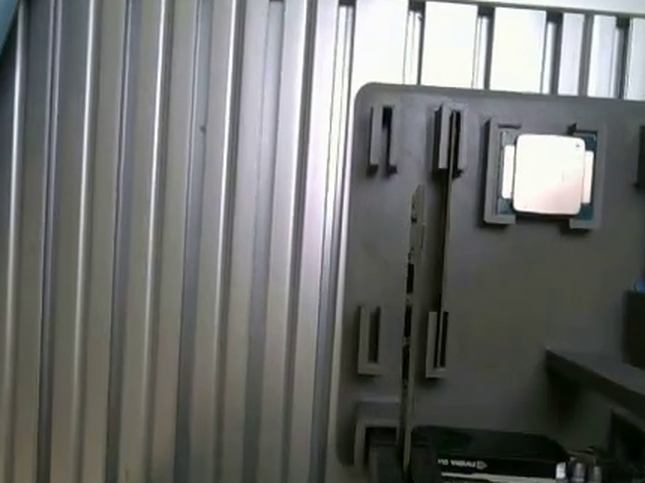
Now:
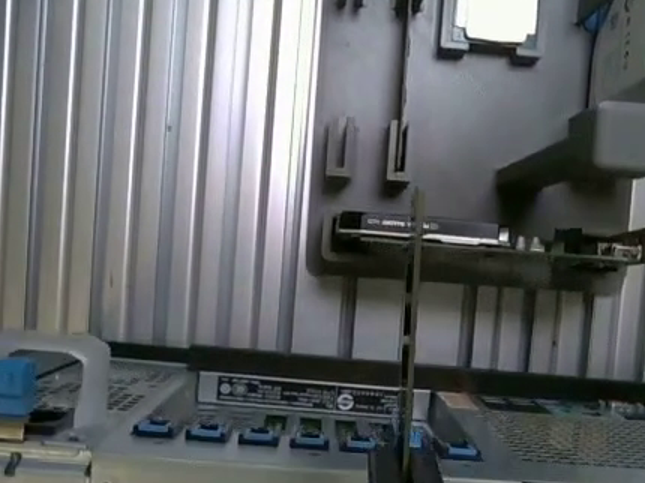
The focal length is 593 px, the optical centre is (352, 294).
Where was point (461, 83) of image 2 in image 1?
[506, 257]
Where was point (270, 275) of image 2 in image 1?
[296, 464]
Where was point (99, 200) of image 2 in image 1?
[111, 386]
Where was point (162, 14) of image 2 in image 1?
[177, 184]
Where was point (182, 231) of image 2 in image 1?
[200, 419]
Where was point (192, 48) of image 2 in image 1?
[210, 221]
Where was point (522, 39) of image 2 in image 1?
[576, 211]
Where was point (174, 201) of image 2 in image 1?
[192, 387]
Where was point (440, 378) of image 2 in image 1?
out of view
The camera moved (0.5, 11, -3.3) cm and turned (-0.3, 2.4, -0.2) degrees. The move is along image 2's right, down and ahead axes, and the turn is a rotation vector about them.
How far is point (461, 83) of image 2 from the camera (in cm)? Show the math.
Match in image 1: (506, 257)
Lens distortion: small
Corrected for the turn = (506, 257) rotated by (0.3, -2.4, 0.2) degrees = (480, 255)
Disparity in y = 255 - 83 = 172 px
Pixels from centre = 255 - 294 = -39 px
Depth = (focal length * move down - pixels from centre * move ahead) / disparity = (593 * 11 - (-39) * (-3.3)) / 172 = (6523 - 128.7) / 172 = 6394.3 / 172 = 37.2 cm
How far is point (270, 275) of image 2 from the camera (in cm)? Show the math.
Match in image 1: (296, 464)
Lens distortion: small
Corrected for the turn = (296, 464) rotated by (0.3, -2.4, 0.2) degrees = (270, 461)
Disparity in y = 461 - 275 = 186 px
Pixels from centre = 461 - 294 = 167 px
Depth = (focal length * move down - pixels from centre * move ahead) / disparity = (593 * 11 - 167 * (-3.3)) / 186 = (6523 - (-551.1)) / 186 = 7074.1 / 186 = 38.0 cm
